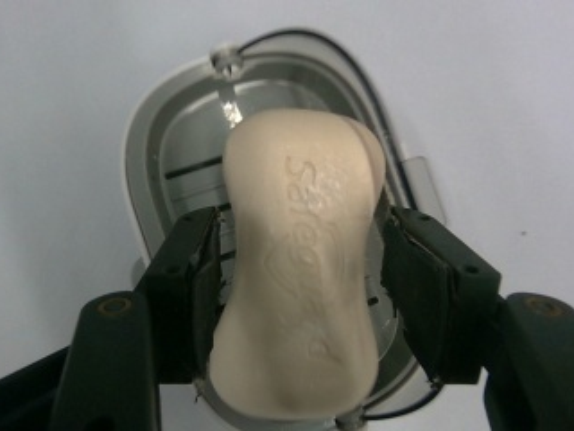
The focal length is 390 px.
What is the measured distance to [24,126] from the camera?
157 millimetres

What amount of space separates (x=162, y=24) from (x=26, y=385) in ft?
0.51

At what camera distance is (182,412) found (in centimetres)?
16.0

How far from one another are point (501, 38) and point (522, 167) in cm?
6.3

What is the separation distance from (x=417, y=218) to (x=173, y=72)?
0.12m

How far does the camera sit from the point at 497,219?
0.18m

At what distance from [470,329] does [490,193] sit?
131mm

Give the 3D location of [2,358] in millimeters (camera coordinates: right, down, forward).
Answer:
(-115, 58, 152)

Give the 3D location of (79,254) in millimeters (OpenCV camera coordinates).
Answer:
(-86, 16, 158)

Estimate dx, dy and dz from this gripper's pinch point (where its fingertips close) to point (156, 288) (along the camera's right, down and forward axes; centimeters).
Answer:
(-2.8, 0.7, -4.2)

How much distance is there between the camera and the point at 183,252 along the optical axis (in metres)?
0.08

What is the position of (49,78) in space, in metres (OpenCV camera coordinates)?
(-0.101, -0.058, 0.160)

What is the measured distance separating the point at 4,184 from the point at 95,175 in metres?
0.04

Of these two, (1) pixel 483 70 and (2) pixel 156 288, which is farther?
(1) pixel 483 70

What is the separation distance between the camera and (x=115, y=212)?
0.16 m

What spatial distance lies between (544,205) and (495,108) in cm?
5.1

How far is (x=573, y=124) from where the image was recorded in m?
0.19

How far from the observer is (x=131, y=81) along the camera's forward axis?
0.16 m

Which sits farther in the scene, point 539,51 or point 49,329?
point 539,51

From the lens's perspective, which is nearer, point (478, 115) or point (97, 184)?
point (97, 184)

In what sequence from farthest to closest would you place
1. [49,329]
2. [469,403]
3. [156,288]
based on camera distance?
1. [469,403]
2. [49,329]
3. [156,288]

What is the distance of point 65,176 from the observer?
0.520 feet

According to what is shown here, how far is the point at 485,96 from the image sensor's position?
0.614 feet

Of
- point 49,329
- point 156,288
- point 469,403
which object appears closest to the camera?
point 156,288

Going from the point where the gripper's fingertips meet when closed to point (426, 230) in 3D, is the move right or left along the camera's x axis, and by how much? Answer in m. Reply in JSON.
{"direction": "right", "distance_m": 0.028}

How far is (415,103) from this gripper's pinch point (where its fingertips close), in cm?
10.6

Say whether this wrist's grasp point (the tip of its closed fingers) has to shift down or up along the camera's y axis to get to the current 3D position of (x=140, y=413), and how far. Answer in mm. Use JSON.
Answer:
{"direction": "down", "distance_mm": 18}
